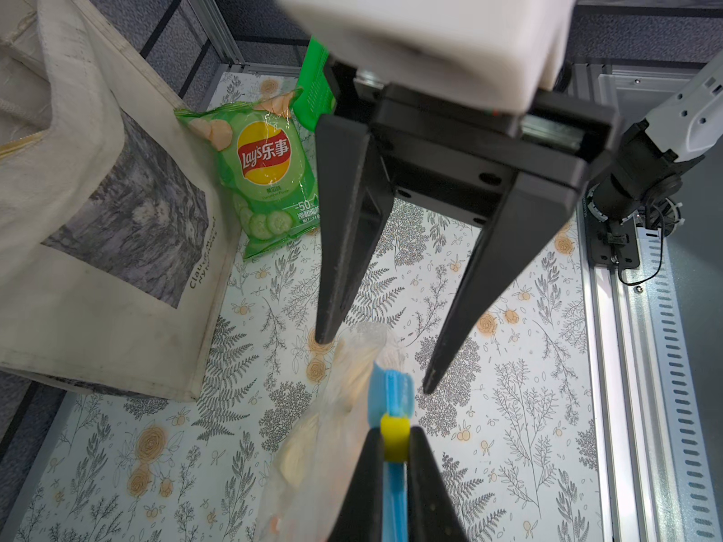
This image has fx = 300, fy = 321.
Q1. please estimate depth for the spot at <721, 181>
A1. approximately 44 centimetres

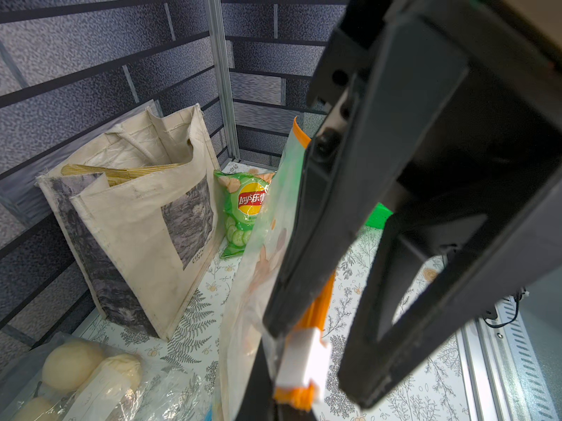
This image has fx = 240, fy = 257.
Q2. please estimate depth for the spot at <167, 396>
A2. approximately 40 centimetres

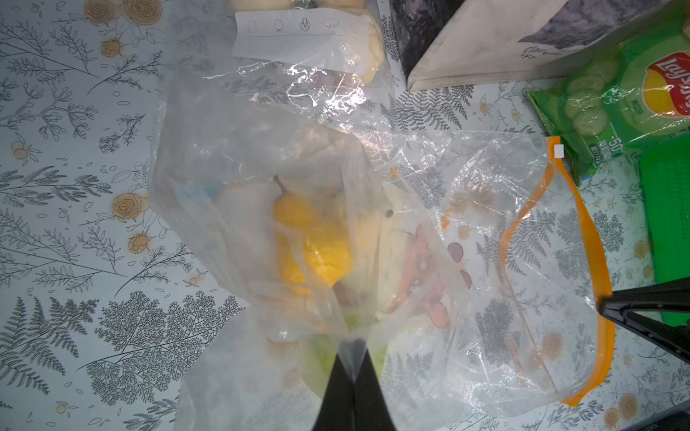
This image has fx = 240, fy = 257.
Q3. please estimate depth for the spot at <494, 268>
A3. approximately 36 centimetres

